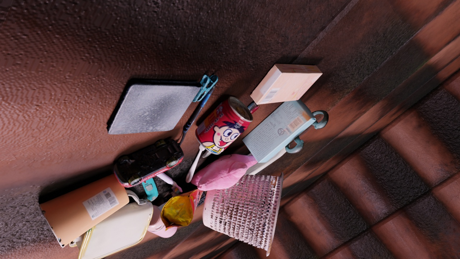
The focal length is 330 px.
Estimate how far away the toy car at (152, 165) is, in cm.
57.4
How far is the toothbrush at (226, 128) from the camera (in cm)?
71.5
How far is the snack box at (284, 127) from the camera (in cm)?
80.7
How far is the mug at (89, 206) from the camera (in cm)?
55.0
